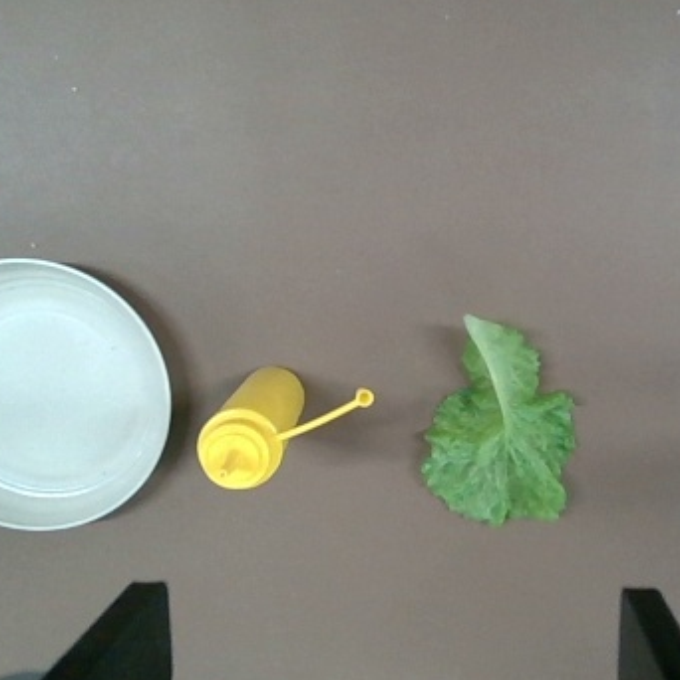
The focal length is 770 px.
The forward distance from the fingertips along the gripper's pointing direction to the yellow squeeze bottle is 26.0 cm.
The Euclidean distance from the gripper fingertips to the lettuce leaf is 40.4 cm.
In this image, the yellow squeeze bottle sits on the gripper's left.
